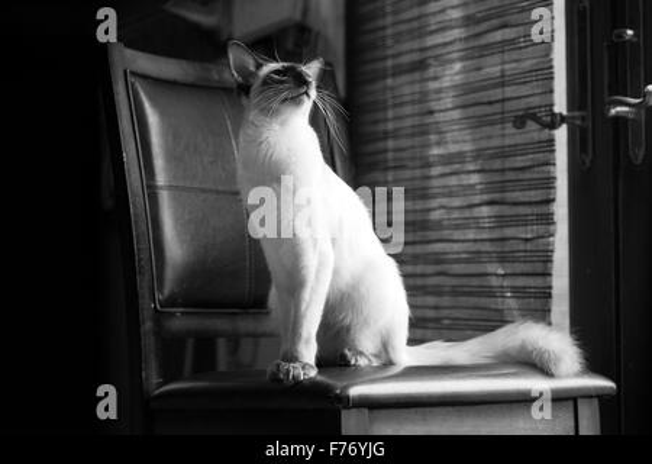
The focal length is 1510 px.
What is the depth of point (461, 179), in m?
2.054
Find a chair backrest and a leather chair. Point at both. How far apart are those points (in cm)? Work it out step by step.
Chair backrest: at (187, 200), depth ≈ 176.9 cm
Leather chair: at (236, 283), depth ≈ 178.4 cm
Offset in the image plane ≈ 11.3 cm
Depth offset = 178.4 - 176.9 = 1.5 cm
Total distance = √(offset in the image plane² + depth offset²) = √(11.3² + 1.5²) = 11.4 cm
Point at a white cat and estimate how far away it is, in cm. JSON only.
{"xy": [342, 248], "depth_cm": 166.9}
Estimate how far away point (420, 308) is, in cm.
208.8
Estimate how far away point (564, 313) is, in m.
1.942
